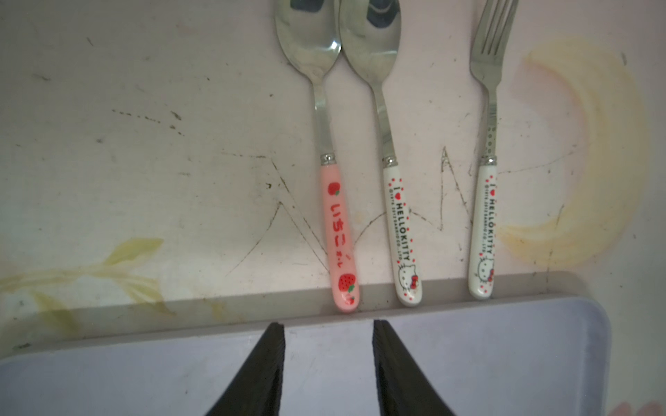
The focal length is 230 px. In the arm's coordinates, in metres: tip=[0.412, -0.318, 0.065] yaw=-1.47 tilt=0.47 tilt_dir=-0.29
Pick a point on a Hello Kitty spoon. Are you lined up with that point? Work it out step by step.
Hello Kitty spoon: at (398, 230)
Spot straight below the gripper: (315, 288)
Error right in the image: about 0.049 m
Error up in the image: about 0.033 m
Image right, in the arm's axes = (cos(yaw), sin(yaw)) = (cos(-1.47), sin(-1.47)) = (0.101, -0.995)
Image up, in the arm's axes = (-sin(yaw), cos(yaw)) = (0.995, 0.101)
Move = error right * image right + error up * image up = 0.049 * (0.101, -0.995) + 0.033 * (0.995, 0.101) = (0.038, -0.045) m
Target = tip + move = (0.412, -0.318) + (0.038, -0.045) = (0.450, -0.363) m
Distance to move = sqrt(0.038^2 + (-0.045)^2) = 0.059 m
Lined up (within 0.02 m)? 0.059 >= 0.02, so no
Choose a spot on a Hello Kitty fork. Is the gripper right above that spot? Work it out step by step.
Hello Kitty fork: at (486, 223)
Spot straight below the gripper: (315, 288)
Error right in the image: about 0.107 m
Error up in the image: about 0.036 m
Image right, in the arm's axes = (cos(yaw), sin(yaw)) = (cos(-1.47), sin(-1.47)) = (0.101, -0.995)
Image up, in the arm's axes = (-sin(yaw), cos(yaw)) = (0.995, 0.101)
Move = error right * image right + error up * image up = 0.107 * (0.101, -0.995) + 0.036 * (0.995, 0.101) = (0.047, -0.103) m
Target = tip + move = (0.412, -0.318) + (0.047, -0.103) = (0.459, -0.421) m
Distance to move = sqrt(0.047^2 + (-0.103)^2) = 0.113 m
Lined up (within 0.02 m)? 0.113 >= 0.02, so no
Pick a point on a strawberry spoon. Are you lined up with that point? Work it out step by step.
Strawberry spoon: at (336, 230)
Spot straight below the gripper: (315, 288)
Error right in the image: about 0.011 m
Error up in the image: about 0.035 m
Image right, in the arm's axes = (cos(yaw), sin(yaw)) = (cos(-1.47), sin(-1.47)) = (0.101, -0.995)
Image up, in the arm's axes = (-sin(yaw), cos(yaw)) = (0.995, 0.101)
Move = error right * image right + error up * image up = 0.011 * (0.101, -0.995) + 0.035 * (0.995, 0.101) = (0.036, -0.007) m
Target = tip + move = (0.412, -0.318) + (0.036, -0.007) = (0.448, -0.325) m
Distance to move = sqrt(0.036^2 + (-0.007)^2) = 0.037 m
Lined up (within 0.02 m)? 0.037 >= 0.02, so no
